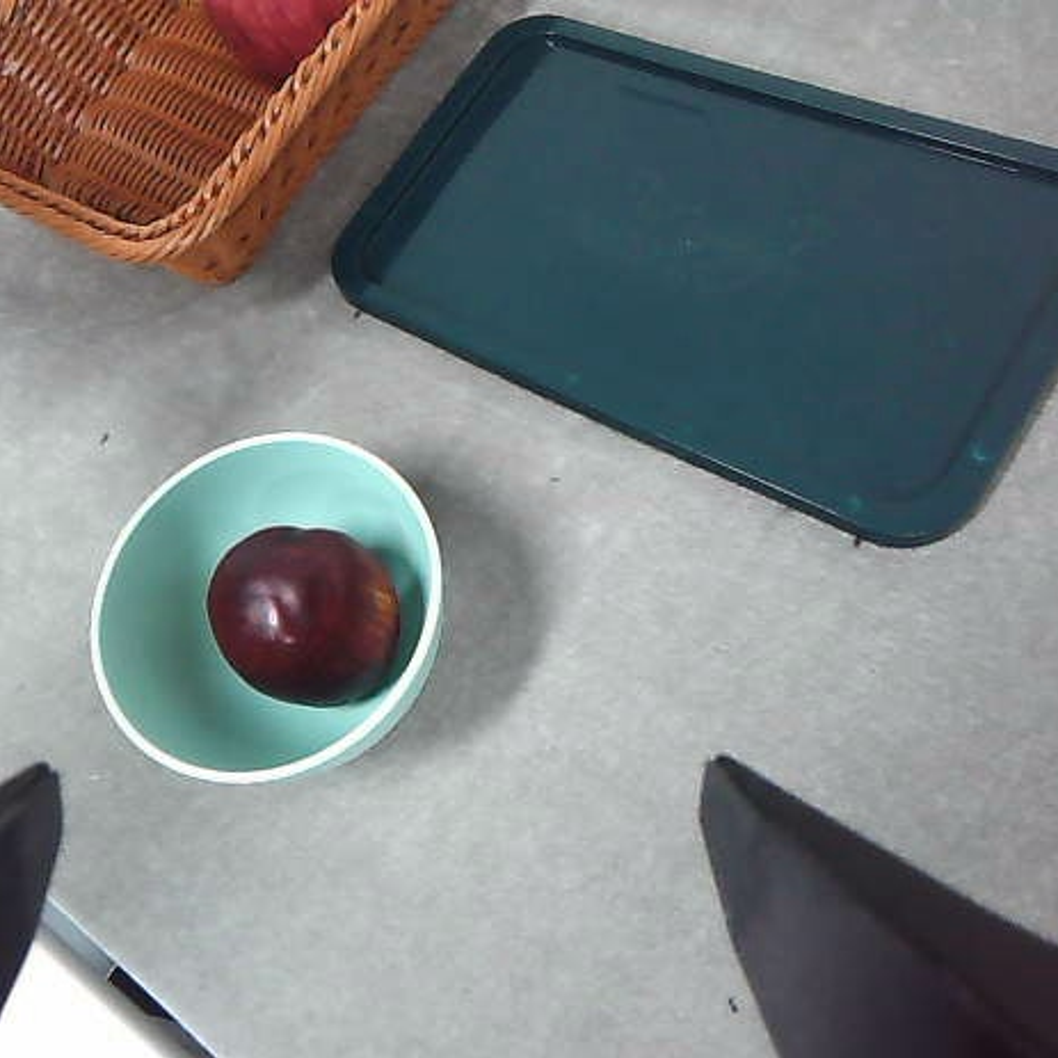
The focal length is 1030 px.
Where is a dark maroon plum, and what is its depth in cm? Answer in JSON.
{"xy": [305, 613], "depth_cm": 32.3}
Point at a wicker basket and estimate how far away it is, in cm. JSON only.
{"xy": [124, 140], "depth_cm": 50.7}
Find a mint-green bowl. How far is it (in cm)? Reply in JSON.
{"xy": [147, 663], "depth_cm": 34.9}
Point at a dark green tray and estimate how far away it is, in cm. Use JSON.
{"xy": [730, 261], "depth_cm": 39.1}
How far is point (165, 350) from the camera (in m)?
0.461
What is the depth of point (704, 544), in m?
0.354
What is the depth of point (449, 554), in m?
0.382
